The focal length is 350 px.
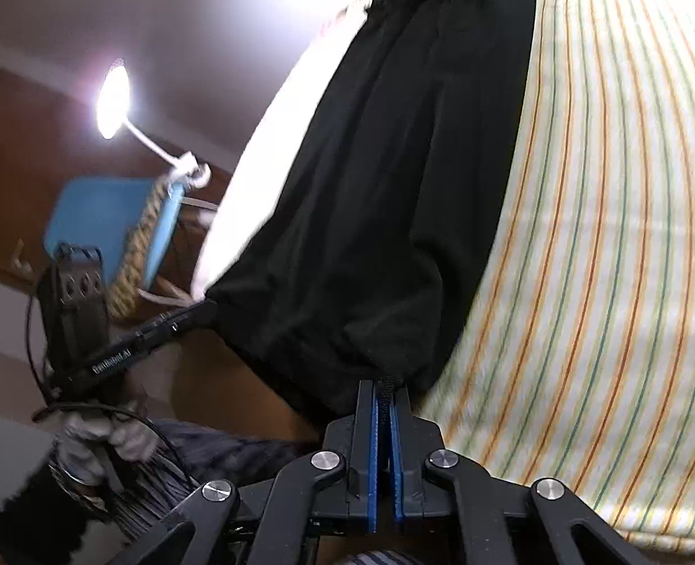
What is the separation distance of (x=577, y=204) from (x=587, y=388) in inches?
3.10

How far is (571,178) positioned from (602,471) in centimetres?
12.5

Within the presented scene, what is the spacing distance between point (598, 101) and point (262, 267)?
0.248m

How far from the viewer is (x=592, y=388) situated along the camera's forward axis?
0.315ft

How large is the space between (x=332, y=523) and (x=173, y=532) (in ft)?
0.111

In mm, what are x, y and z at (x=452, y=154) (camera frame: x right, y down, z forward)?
(55, -69, 170)

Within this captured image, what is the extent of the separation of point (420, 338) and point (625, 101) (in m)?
0.162

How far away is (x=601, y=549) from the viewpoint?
3.7 cm

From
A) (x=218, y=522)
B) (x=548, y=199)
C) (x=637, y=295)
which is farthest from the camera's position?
(x=548, y=199)

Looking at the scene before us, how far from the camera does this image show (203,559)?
4.3 centimetres

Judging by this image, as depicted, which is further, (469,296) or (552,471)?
(469,296)

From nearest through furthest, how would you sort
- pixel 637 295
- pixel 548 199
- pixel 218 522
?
pixel 218 522 → pixel 637 295 → pixel 548 199

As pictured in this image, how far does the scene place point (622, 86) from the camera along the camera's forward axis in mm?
114

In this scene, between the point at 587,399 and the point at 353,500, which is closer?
the point at 353,500

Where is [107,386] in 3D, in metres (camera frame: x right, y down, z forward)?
(-0.203, 0.082, 0.229)

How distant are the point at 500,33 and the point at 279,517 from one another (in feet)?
0.934

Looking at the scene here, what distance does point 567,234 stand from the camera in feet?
0.405

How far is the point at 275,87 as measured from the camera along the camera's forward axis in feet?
3.280

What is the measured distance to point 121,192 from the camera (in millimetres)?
910

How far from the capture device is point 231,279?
0.260m

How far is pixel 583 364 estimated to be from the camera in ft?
0.335

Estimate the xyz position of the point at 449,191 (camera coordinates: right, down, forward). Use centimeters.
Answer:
(5.1, -4.6, 16.4)
